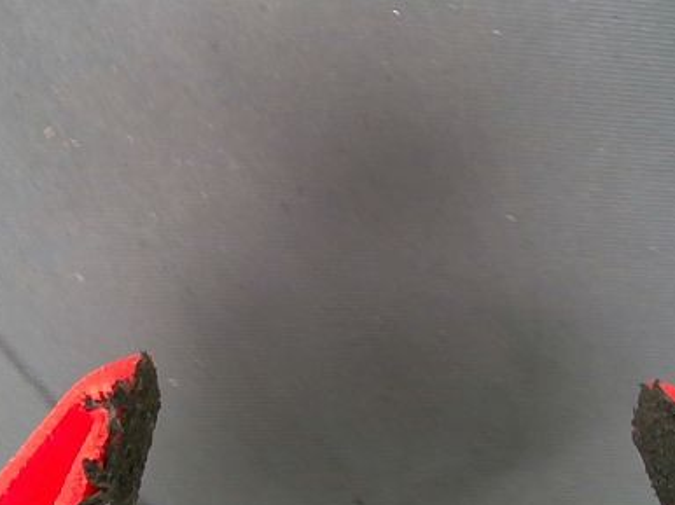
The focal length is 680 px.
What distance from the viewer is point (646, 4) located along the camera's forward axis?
0.510ft

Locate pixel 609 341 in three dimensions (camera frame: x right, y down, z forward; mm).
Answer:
(70, 23, 176)

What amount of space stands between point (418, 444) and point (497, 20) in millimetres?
106

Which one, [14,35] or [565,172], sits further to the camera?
[565,172]

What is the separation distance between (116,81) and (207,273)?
47 millimetres

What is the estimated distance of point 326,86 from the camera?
0.151m

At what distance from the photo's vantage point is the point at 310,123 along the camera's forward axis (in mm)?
153

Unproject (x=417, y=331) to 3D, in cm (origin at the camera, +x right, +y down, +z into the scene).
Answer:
(2.0, 1.9, 16.9)

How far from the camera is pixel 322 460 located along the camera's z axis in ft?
0.572

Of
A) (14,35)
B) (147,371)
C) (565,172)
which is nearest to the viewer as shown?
(147,371)

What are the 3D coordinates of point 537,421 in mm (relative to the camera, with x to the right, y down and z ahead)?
(52, 44, 179)

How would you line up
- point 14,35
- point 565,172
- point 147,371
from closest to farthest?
point 147,371, point 14,35, point 565,172

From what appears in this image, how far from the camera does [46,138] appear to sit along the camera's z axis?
14.7 centimetres

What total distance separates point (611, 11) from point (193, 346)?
4.94 inches

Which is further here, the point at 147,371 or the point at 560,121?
the point at 560,121

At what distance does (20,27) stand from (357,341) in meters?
0.104

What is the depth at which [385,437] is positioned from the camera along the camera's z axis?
0.175 metres

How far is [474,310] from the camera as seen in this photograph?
6.66 inches

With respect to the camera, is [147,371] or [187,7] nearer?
[147,371]

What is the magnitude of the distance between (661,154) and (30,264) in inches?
5.97

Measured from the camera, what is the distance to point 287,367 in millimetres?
167

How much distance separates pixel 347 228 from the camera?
160 millimetres

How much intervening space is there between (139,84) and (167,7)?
1.8cm
